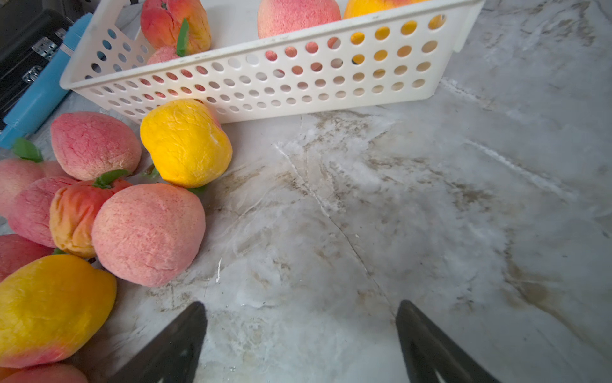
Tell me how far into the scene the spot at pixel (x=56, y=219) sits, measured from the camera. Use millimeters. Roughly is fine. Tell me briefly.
The depth is 166 millimeters.

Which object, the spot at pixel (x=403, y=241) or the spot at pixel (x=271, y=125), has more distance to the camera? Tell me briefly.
The spot at pixel (x=271, y=125), by depth.

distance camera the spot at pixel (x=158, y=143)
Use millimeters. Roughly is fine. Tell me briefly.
Roughly 165 millimeters from the viewpoint.

